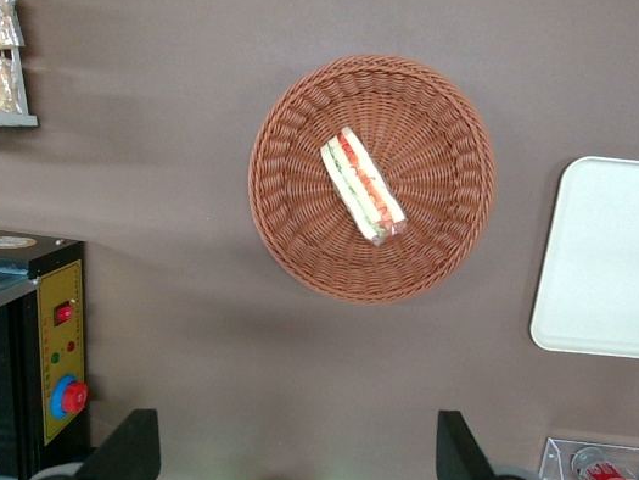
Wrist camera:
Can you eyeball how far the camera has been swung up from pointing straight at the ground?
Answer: 13°
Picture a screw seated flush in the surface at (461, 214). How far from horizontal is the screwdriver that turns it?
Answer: 38°
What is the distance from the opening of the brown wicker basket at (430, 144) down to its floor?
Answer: 4.4 centimetres
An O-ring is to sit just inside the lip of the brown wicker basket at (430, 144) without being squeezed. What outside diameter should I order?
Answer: 27.8 centimetres
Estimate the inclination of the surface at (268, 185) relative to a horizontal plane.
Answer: 54°
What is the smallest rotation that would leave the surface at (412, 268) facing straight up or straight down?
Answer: 41°
